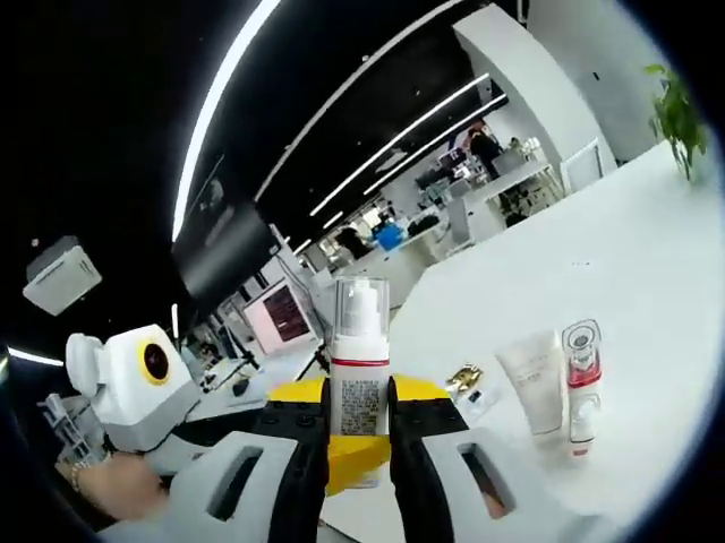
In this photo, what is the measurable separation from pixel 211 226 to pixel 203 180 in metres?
2.541

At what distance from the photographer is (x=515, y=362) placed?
16.8 cm

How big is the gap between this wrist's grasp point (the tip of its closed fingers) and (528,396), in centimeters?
17.2

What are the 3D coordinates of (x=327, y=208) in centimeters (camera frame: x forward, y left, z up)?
(502.3, 67.0, 138.7)

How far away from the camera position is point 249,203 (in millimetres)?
589

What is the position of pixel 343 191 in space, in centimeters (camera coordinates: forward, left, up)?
(500.2, 33.1, 176.6)

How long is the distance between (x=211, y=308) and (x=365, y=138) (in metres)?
4.125

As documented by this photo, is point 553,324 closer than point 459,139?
Yes

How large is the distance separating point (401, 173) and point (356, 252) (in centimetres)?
212.3

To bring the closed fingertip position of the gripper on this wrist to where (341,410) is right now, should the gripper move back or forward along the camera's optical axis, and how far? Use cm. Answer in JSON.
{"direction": "back", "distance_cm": 2.9}

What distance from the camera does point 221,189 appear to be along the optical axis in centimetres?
61.1

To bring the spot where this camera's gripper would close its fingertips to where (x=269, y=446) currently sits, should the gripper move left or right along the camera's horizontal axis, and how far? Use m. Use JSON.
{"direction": "left", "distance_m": 0.038}

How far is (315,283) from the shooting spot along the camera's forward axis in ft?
12.970

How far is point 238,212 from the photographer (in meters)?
0.611

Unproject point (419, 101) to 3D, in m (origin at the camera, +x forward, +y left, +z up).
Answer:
(3.402, -1.090, 3.091)

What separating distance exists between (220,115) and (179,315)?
359.6cm

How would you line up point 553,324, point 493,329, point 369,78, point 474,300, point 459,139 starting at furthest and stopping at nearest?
point 459,139 > point 369,78 > point 474,300 > point 493,329 > point 553,324

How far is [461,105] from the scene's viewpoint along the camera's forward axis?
3942 millimetres

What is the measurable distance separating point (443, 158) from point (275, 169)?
359.4 cm

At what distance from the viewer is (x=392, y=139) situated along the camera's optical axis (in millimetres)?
4328

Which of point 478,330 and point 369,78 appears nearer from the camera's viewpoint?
point 478,330

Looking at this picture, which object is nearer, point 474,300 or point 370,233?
point 474,300

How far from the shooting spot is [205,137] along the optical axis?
1.475 m

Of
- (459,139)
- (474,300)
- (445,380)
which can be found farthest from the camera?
(459,139)

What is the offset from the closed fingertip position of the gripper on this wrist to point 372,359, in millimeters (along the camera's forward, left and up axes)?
(-23, 5, 16)

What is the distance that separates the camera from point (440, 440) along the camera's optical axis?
0.189 feet

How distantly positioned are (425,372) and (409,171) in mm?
5289
